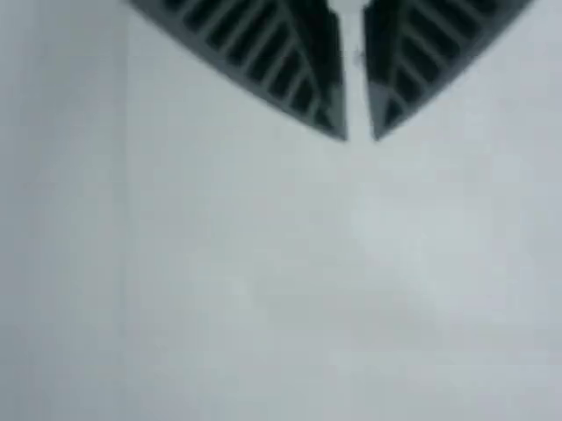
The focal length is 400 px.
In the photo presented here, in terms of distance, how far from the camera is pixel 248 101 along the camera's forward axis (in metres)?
0.277

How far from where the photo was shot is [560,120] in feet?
0.832

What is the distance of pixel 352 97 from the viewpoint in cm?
26.9

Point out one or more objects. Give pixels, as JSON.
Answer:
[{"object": "white sheet", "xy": [264, 290]}]

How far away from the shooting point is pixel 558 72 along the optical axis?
0.251 meters

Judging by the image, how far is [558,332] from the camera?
26.6cm

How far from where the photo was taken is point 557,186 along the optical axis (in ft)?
0.844
